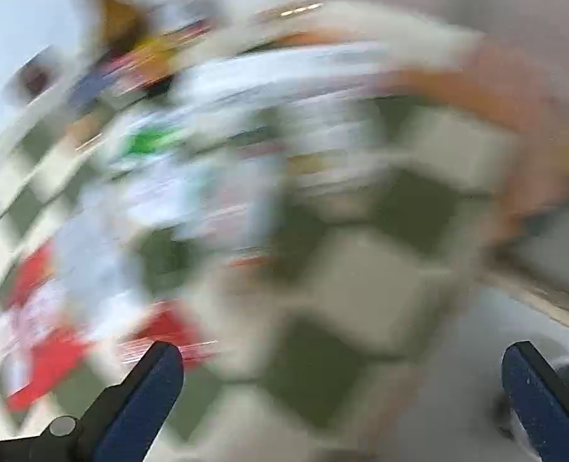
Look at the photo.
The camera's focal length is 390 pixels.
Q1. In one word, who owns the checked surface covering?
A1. Unknown

Q2. For this image, determine the depth of the green-and-white checked cloth at 356,282.
A2. It's 11.2 in away.

Q3. What's the distance to pixel 287,195 from the camera position?
A3. I'd estimate 13.1 in.

Q4. The point at 111,5 is how far from the camera?
A4. Roughly 12.5 in.

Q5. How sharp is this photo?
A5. The photo is very blurry, as if the camera was moving.

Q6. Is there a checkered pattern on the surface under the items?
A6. Yes, there is.

